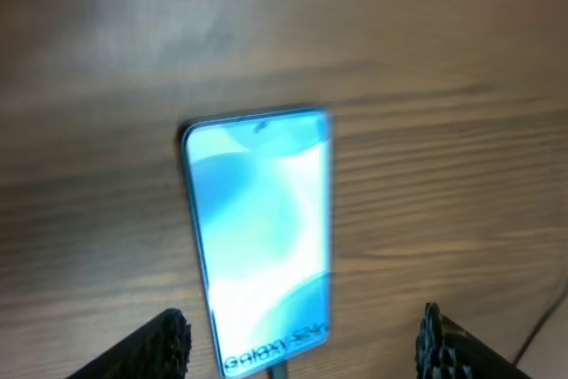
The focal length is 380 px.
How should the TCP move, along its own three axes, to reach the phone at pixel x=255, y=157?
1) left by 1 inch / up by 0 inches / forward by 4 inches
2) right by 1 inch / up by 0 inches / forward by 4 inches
1
